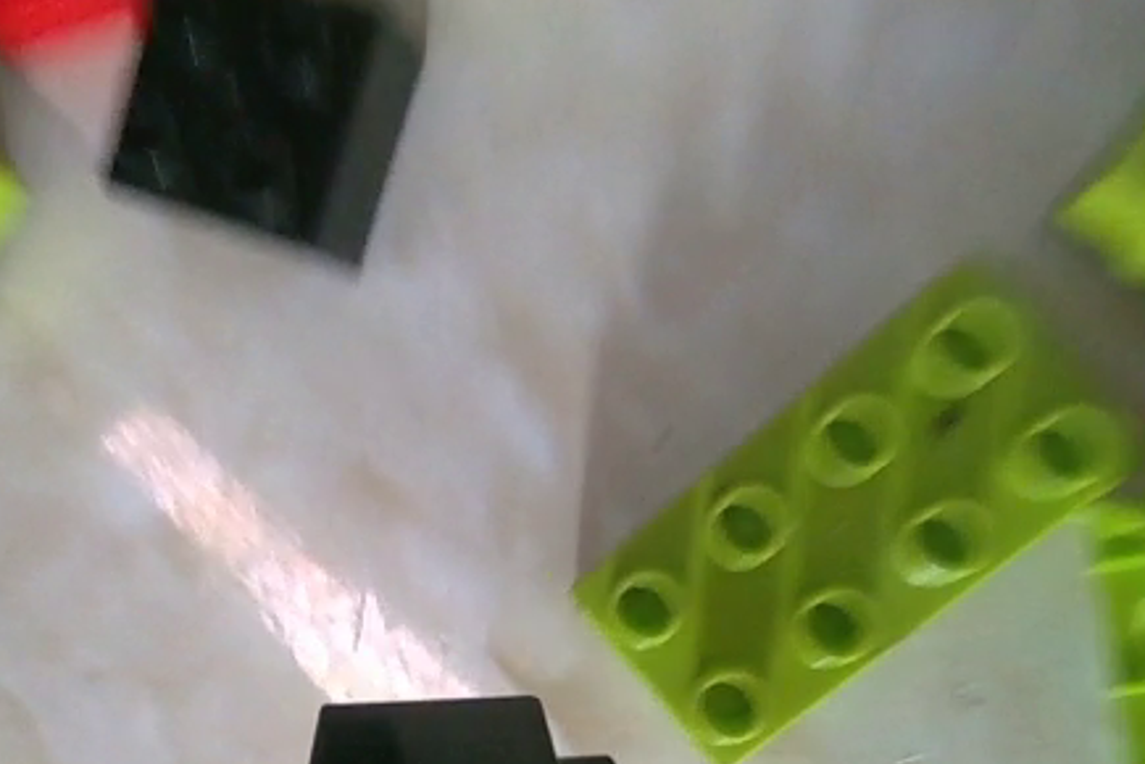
> To pan the camera from the small black plastic brick at <275, 88> toward the lime brick at <954, 436>, which way should it not turn, left or right?
left
> To reach the lime brick at <954, 436> from the image centre, should the gripper move away from or towards the image's right edge?
towards
